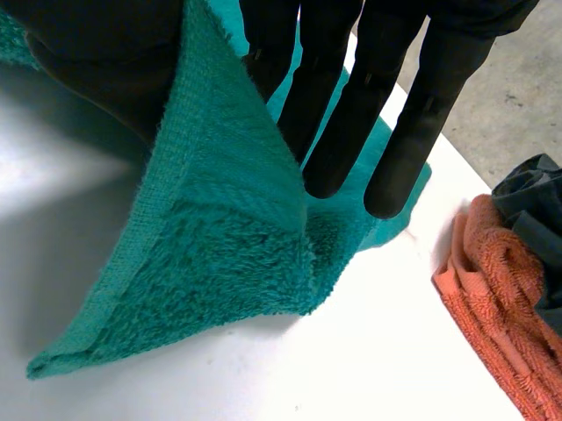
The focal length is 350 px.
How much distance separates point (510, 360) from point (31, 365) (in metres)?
0.27

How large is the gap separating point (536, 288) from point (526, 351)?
0.04 meters

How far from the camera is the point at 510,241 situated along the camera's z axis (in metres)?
0.22

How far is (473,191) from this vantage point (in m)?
0.50

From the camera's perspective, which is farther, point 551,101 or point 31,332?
point 551,101

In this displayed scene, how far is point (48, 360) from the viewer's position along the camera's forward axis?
0.10 m

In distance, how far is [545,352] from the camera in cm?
22.0

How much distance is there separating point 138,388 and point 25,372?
32 mm

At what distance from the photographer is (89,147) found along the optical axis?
14.7 cm

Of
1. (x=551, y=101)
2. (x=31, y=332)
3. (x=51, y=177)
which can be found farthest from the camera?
(x=551, y=101)

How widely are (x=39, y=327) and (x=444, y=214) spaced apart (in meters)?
0.35

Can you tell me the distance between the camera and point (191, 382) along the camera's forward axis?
119 millimetres

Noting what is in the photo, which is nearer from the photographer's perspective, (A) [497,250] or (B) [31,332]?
(B) [31,332]

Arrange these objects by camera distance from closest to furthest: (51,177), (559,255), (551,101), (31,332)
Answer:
1. (31,332)
2. (51,177)
3. (559,255)
4. (551,101)

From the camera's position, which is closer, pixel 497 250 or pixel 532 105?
pixel 497 250

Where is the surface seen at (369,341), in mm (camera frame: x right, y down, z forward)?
(49, 71, 184)

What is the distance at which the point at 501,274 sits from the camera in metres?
0.23

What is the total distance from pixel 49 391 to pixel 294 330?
0.10 metres

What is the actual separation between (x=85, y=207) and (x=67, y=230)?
0.47 inches

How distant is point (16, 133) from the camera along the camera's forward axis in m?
0.13

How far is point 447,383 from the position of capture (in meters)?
0.20

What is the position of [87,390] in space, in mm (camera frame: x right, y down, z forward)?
(-56, 54, 101)

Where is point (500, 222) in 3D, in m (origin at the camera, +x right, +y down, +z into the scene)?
(0.171, 0.011, 0.264)
